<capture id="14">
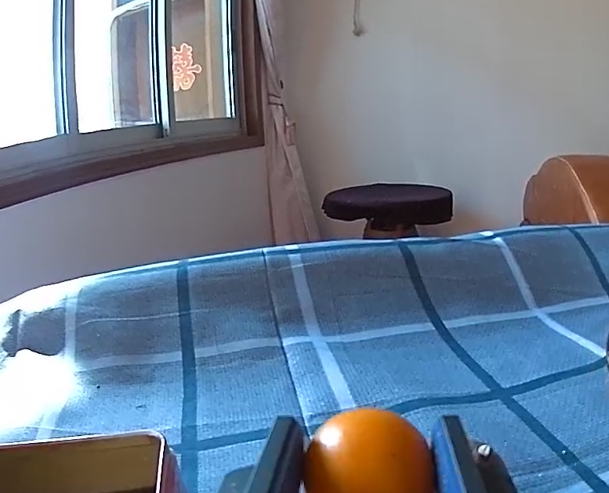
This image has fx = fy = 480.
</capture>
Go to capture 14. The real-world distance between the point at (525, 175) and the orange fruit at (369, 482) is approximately 2.50 m.
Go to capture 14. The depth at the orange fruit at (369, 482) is 0.10 m.
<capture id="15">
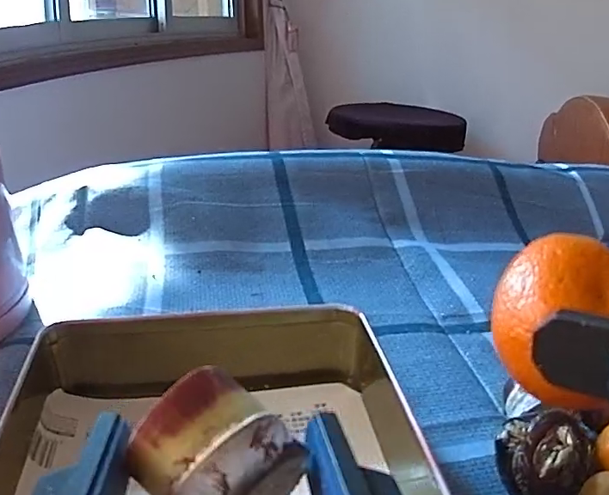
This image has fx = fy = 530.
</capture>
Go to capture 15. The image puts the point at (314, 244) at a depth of 0.39 m.
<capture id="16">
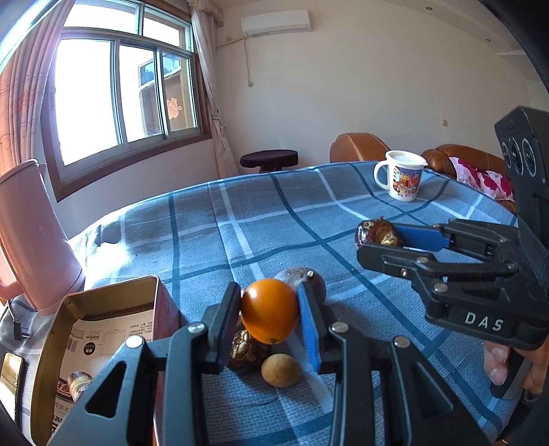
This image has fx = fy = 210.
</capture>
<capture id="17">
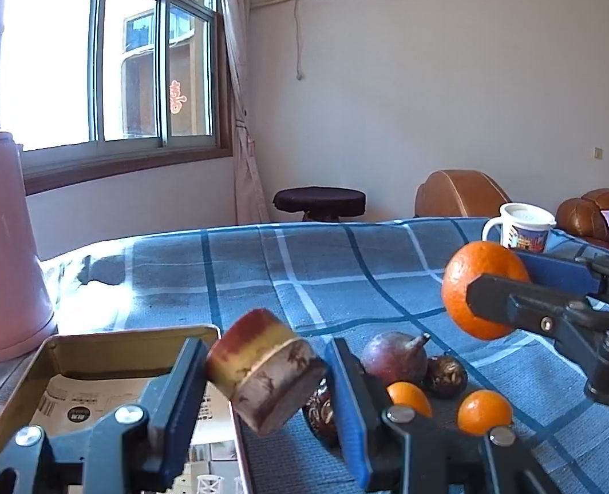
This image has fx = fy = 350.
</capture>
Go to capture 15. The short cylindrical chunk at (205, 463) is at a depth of 0.09 m.
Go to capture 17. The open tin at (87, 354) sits 0.24 m from the camera.
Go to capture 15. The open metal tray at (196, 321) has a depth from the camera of 0.23 m.
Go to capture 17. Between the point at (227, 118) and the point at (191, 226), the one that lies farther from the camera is the point at (227, 118).
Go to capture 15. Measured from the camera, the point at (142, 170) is 0.42 m away.
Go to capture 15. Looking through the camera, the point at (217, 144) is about 2.09 m away.
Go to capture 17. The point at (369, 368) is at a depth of 0.24 m.
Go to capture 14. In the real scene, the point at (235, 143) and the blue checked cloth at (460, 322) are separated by 1.93 m, point to point.
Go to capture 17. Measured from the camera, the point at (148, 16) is 1.46 m away.
